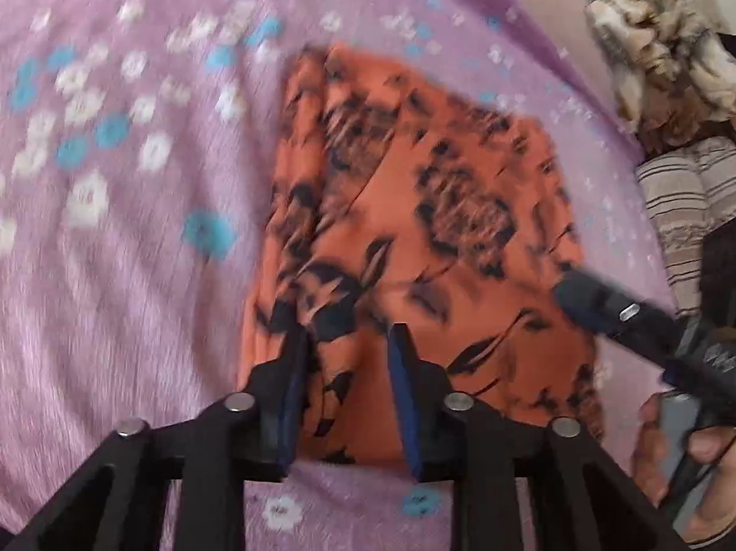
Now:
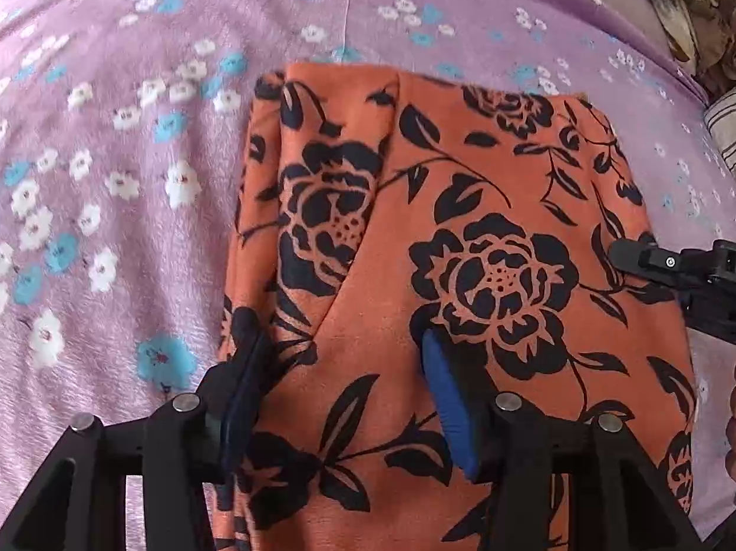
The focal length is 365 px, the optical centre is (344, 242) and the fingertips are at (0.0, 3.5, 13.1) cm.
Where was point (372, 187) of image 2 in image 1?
[387, 136]
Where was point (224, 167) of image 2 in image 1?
[265, 101]
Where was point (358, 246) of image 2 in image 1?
[380, 172]
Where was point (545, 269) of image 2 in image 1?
[493, 241]
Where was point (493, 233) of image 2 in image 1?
[461, 202]
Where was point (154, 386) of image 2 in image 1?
[196, 252]
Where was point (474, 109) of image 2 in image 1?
[456, 108]
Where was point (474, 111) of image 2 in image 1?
[457, 110]
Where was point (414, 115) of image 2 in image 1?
[417, 100]
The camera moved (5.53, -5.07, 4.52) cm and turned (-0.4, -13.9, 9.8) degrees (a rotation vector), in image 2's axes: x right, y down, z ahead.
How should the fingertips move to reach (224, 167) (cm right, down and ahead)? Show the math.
In image 1: (265, 101)
Lens distortion: small
Corrected for the turn = (265, 101) rotated by (0.4, 13.9, -9.8) degrees = (332, 110)
Shift in x = 332 - 224 = 108 px
Pixels from centre = 332 - 344 = -12 px
Depth = (focal length · move right - pixels from centre · move ahead) / shift = (365 · 5.53 - (-12) · 4.52) / 108 = (2018.45 - (-54.24)) / 108 = 2072.69 / 108 = 19.2 cm
Right of the camera ≈ -6.6 cm
Down from the camera ≈ -4.2 cm
Offset = (right, down, depth) - fingertips = (-6.6, -4.2, 19.2) - (0.0, 3.5, 13.1) = (-6.6, -7.7, 6.1) cm
Is that point where the fingertips would close? no
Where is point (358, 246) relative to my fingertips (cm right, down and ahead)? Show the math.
In image 1: (380, 172)
Lens distortion: small
Corrected for the turn = (380, 172) rotated by (0.4, 13.9, -9.8) degrees = (459, 152)
Shift in x = 459 - 358 = 101 px
Pixels from centre = 459 - 344 = 115 px
Depth = (focal length · move right - pixels from centre · move ahead) / shift = (365 · 5.53 - 115 · 4.52) / 101 = (2018.45 - 519.8) / 101 = 1498.65 / 101 = 14.8 cm
Right of the camera = (x - centre x) · depth / focal length = (358 - 344) · 14.8 / 365 = 0.6 cm
Down from the camera = (y - centre y) · depth / focal length = (246 - 242) · 14.8 / 365 = 0.2 cm
Offset = (right, down, depth) - fingertips = (0.6, 0.2, 14.8) - (0.0, 3.5, 13.1) = (0.6, -3.3, 1.7) cm
Is that point where the fingertips would close? no
